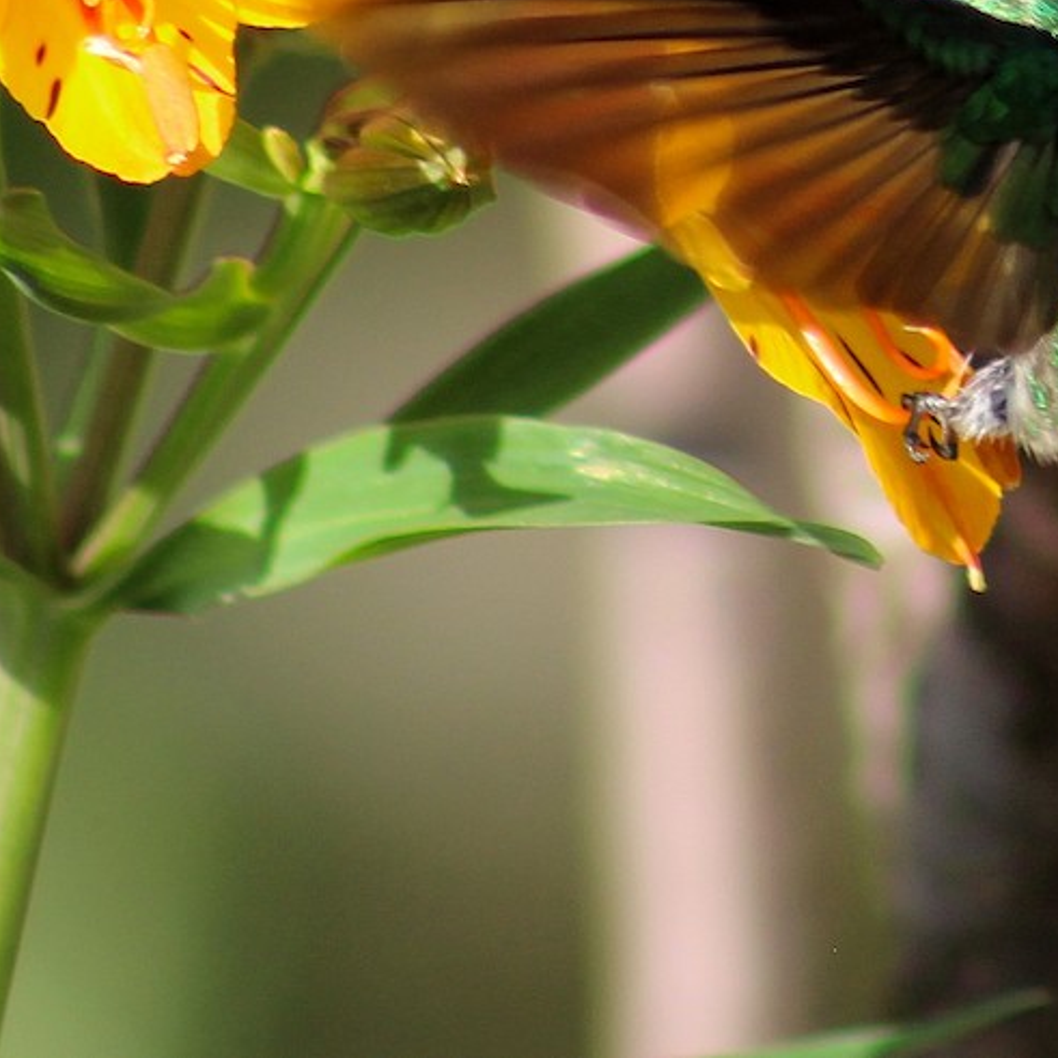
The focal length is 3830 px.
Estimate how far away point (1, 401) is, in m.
0.222
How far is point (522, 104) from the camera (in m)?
0.201
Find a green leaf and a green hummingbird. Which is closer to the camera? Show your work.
Green leaf: pixel (438, 503), depth ≈ 21.7 cm
Green hummingbird: pixel (1028, 190), depth ≈ 25.2 cm
Depths: 21.7 < 25.2
Closer to the camera: green leaf
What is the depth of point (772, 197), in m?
0.222
